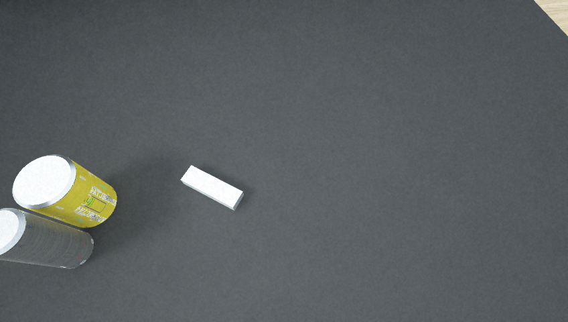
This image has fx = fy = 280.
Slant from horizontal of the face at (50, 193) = 0 degrees
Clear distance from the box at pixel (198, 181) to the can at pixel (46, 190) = 10.5 cm
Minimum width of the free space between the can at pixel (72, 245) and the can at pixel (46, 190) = 0.6 cm
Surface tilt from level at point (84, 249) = 90 degrees
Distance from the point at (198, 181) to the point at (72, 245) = 18.2 cm
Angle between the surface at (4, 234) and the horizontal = 0 degrees
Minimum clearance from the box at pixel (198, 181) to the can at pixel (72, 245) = 15.1 cm
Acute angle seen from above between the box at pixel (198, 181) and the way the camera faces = 66 degrees
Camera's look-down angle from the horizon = 64 degrees
